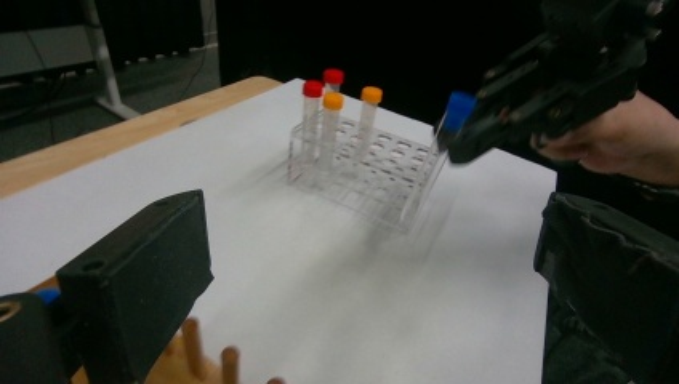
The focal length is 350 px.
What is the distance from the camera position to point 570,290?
0.254 ft

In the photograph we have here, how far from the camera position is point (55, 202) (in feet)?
1.136

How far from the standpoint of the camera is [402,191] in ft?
1.176

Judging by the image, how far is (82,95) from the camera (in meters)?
1.754

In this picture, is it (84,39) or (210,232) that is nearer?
(210,232)

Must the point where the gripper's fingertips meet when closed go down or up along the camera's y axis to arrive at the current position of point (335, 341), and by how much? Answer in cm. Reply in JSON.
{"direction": "down", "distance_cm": 11.0}

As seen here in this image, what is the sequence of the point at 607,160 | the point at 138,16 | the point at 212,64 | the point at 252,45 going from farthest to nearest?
the point at 212,64, the point at 138,16, the point at 252,45, the point at 607,160

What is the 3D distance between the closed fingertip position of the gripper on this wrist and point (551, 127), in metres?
0.171

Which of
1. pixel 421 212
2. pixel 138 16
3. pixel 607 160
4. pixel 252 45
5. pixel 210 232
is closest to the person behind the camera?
pixel 607 160

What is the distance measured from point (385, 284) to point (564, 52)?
0.232 meters

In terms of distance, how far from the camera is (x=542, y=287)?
0.347 m

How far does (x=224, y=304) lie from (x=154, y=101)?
185.8 centimetres

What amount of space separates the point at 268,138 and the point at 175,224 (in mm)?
444

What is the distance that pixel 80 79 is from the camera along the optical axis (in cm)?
189.4

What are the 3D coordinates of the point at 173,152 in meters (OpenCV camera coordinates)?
(-0.212, -0.051, 0.443)

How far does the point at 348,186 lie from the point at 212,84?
1.970 meters

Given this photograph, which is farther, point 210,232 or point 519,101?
point 210,232

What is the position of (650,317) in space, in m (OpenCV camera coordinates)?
(0.055, 0.022, 0.060)

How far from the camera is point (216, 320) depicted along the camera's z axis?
0.894 feet

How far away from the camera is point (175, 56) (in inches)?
93.36

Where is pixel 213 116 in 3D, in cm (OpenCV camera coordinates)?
(-19.5, -11.9, 53.9)

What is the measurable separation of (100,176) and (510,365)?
0.449 meters

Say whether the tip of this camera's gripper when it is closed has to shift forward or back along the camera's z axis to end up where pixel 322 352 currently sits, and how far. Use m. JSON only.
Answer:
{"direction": "forward", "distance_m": 0.151}

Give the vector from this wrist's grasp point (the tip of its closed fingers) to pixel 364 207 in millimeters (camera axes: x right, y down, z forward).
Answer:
(18, 9, 277)

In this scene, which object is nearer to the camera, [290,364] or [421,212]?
[290,364]

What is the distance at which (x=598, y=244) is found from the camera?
7.0 centimetres

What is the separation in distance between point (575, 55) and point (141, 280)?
28.5 centimetres
